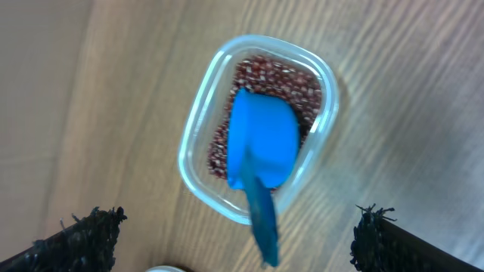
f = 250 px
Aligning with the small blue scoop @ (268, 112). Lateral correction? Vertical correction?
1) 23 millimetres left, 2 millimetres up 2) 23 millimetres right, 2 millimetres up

2

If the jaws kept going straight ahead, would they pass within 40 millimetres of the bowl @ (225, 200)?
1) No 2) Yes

1

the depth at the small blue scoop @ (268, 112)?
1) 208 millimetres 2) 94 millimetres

1

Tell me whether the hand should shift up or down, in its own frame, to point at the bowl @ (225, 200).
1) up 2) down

2

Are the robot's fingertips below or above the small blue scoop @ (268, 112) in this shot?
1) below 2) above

1

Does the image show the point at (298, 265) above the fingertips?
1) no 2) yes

1

